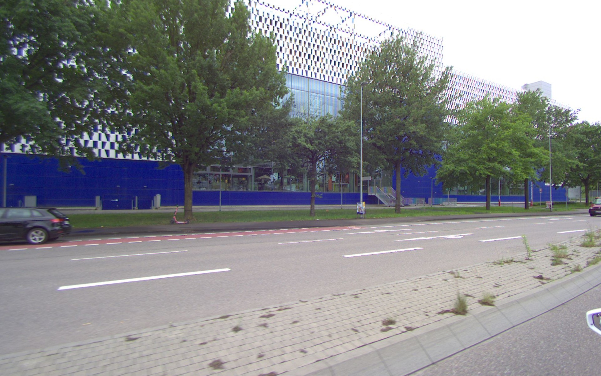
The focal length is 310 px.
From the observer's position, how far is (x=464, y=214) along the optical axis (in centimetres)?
2667

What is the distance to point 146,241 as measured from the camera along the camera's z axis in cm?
1172

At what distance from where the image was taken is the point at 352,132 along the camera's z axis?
29344 mm

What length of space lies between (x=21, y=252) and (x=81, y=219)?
3278mm

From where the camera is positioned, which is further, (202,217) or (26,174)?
(26,174)

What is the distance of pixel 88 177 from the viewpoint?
3015 cm

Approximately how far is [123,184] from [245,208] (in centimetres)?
1327

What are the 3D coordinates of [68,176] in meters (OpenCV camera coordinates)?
(-22.35, -1.25, 29.35)

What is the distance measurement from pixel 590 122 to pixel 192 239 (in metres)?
67.2

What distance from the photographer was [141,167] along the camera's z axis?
32.4m

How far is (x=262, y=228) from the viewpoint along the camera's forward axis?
17.0 m

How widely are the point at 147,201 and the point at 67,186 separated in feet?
22.8

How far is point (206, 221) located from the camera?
19898 mm

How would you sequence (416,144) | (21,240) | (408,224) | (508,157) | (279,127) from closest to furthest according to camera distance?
(21,240)
(408,224)
(279,127)
(416,144)
(508,157)

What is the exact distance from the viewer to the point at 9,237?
37.7 feet

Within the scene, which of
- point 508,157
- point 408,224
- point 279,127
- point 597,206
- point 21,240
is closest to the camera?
point 21,240

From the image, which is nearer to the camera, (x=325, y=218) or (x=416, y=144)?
(x=325, y=218)

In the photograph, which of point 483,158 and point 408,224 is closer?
point 408,224

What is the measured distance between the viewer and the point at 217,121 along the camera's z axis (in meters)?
18.5

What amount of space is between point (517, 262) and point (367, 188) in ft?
137

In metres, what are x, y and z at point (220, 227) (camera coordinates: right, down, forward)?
(-4.73, 2.01, 17.63)

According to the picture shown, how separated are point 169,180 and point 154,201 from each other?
3632 mm

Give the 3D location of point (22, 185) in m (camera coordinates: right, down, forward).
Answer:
(-25.20, -0.43, 27.74)
